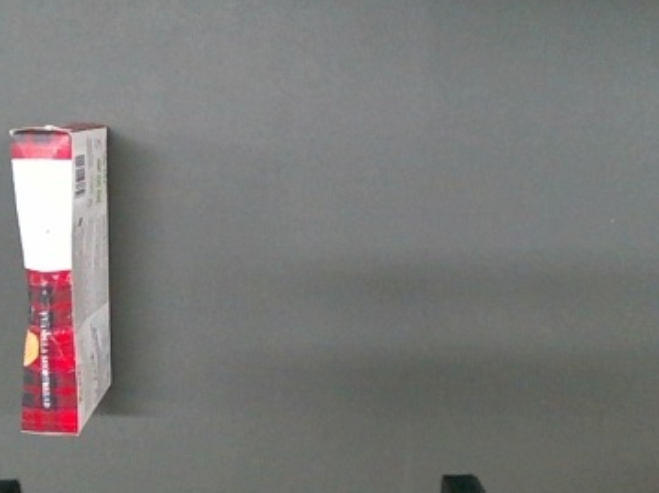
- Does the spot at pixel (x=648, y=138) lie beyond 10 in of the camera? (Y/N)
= Y.
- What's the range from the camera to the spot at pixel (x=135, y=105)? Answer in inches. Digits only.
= 20.4
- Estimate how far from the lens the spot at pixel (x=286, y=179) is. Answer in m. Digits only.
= 0.538
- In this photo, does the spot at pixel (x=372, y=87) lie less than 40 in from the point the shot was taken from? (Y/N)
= Y.
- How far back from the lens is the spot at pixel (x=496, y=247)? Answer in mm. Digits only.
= 559
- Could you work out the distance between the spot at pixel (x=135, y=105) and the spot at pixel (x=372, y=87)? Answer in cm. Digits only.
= 17.5
